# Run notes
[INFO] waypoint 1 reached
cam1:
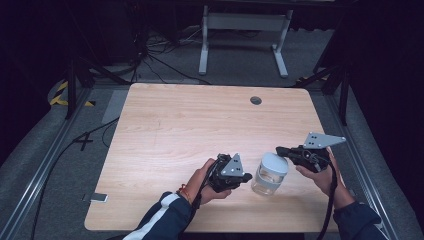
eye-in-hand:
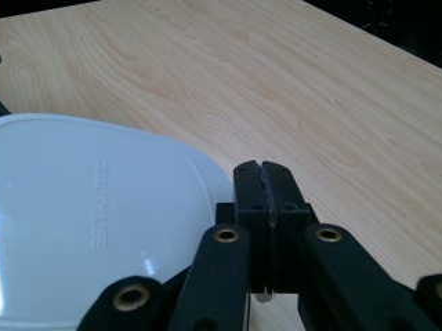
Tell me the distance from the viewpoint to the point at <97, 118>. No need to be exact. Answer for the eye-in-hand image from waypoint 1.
32 cm
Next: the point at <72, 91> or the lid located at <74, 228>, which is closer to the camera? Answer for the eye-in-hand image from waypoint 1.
The lid located at <74, 228>
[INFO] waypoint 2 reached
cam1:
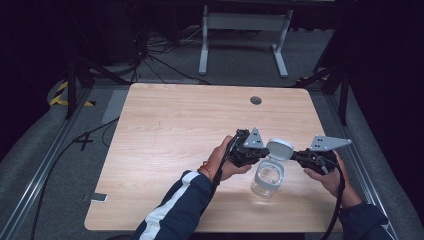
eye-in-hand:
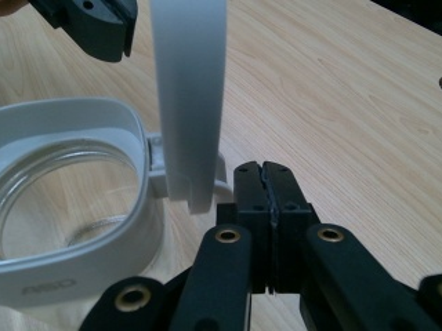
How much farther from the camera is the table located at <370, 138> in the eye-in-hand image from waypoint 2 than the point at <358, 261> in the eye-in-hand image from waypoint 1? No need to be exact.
20 cm
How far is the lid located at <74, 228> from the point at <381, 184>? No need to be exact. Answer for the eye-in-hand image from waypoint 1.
25 cm
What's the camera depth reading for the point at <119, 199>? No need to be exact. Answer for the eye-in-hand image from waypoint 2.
22 cm
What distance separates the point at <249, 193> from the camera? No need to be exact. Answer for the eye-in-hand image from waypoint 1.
9 cm
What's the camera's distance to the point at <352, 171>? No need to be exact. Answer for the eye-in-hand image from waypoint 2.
24 cm
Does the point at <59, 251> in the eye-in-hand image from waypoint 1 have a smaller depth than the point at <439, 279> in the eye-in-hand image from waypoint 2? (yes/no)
No
